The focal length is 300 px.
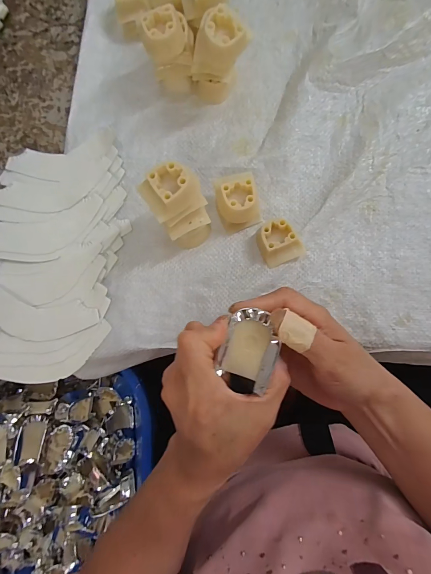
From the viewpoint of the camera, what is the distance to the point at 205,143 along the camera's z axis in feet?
1.04

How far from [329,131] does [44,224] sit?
304 millimetres

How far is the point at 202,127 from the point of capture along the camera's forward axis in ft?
1.05

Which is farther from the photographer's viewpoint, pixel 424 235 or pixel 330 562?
pixel 424 235

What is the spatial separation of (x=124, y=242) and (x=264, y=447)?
0.912 ft

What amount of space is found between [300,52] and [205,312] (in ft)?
0.98

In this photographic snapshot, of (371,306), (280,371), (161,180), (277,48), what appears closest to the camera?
(280,371)

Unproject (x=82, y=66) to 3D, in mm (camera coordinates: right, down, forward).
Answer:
(-145, -241, 329)

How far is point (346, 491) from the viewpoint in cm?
26.0

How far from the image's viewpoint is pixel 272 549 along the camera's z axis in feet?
0.74

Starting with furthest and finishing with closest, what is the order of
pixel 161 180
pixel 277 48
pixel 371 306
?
pixel 277 48 > pixel 371 306 > pixel 161 180

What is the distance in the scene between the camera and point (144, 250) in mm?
302

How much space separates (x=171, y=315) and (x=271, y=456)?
199 millimetres

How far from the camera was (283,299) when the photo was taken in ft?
0.71

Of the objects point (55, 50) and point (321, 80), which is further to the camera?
point (55, 50)

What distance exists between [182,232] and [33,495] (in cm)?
42.4

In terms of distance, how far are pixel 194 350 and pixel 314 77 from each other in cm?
30.2

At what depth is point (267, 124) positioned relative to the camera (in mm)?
315

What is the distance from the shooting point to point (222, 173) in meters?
0.31

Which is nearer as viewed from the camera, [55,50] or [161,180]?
[161,180]

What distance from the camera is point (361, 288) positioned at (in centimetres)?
28.9

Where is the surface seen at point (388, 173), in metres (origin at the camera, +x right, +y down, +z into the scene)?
(0.174, -0.114, 0.303)

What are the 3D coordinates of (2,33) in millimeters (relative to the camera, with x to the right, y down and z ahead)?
(-247, -294, 350)
